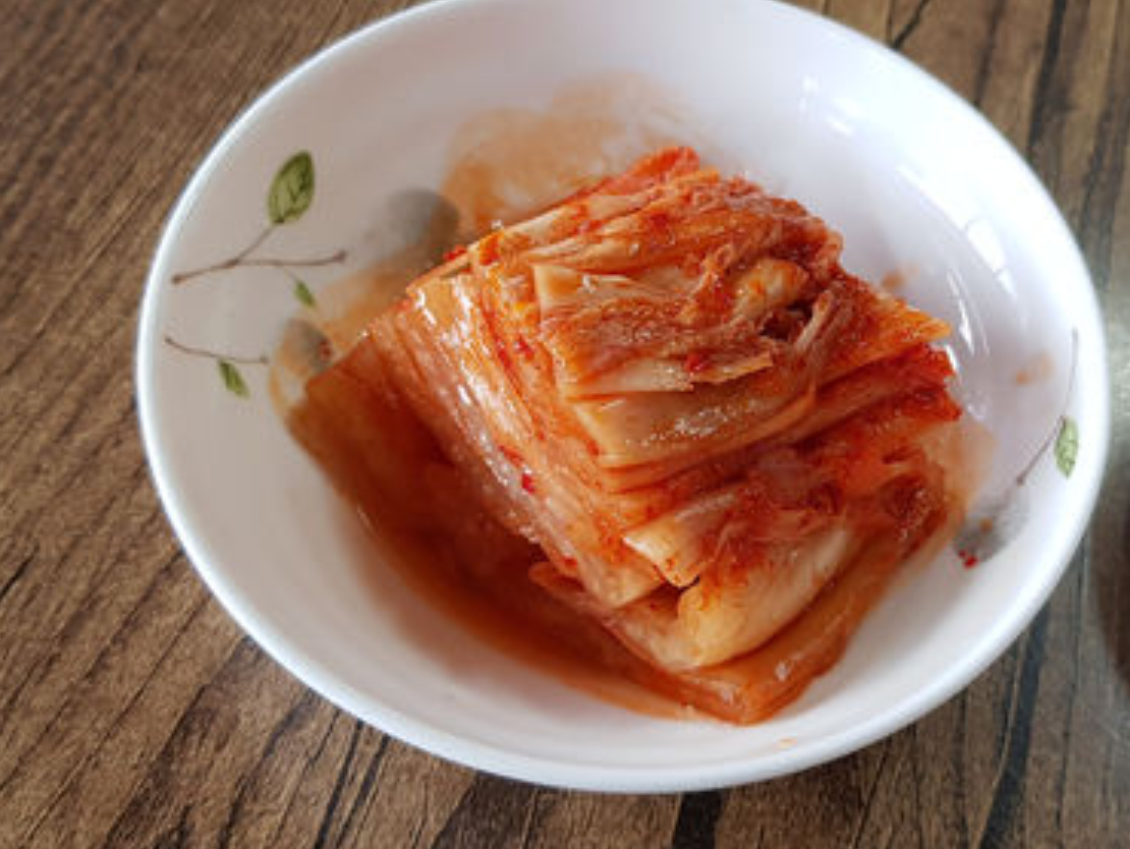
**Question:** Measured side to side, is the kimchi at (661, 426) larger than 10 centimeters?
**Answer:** no

